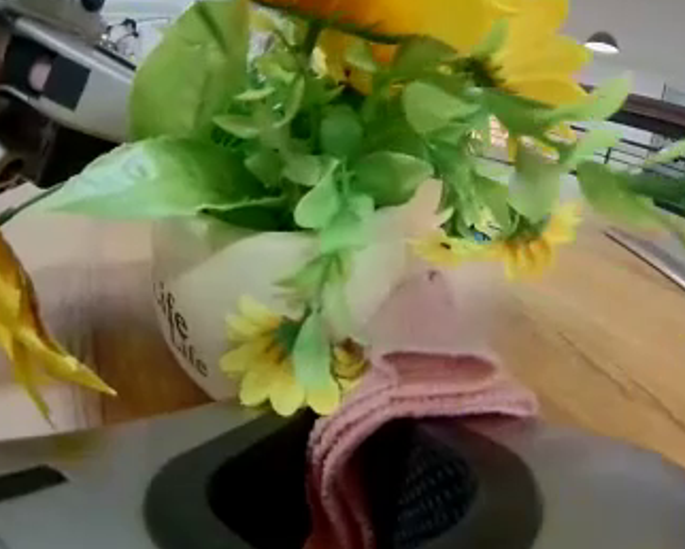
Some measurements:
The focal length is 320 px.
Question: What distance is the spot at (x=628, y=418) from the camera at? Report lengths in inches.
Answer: 4.9

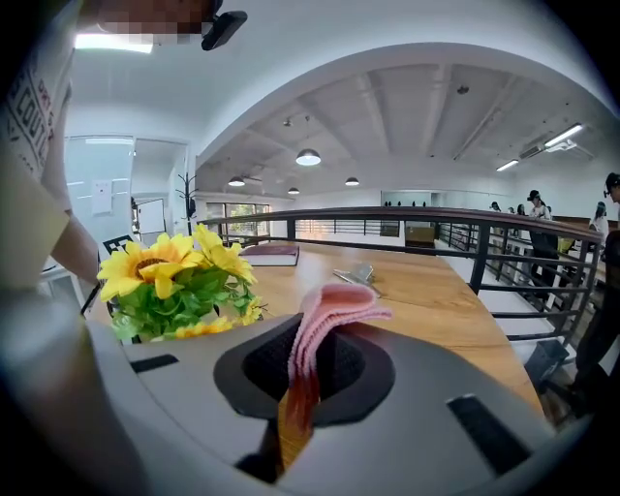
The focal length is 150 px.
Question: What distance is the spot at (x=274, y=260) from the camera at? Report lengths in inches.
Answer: 20.7

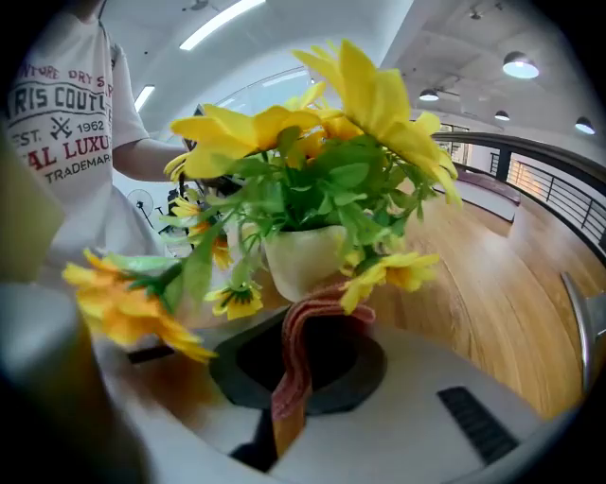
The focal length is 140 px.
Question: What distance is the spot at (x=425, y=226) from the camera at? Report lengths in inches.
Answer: 7.6

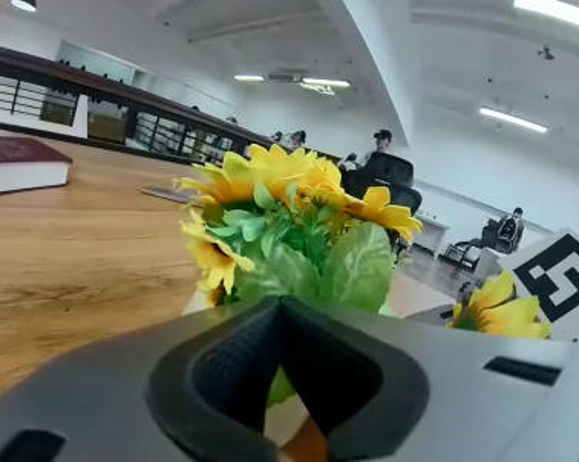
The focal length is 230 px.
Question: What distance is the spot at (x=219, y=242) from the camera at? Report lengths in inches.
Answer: 3.6

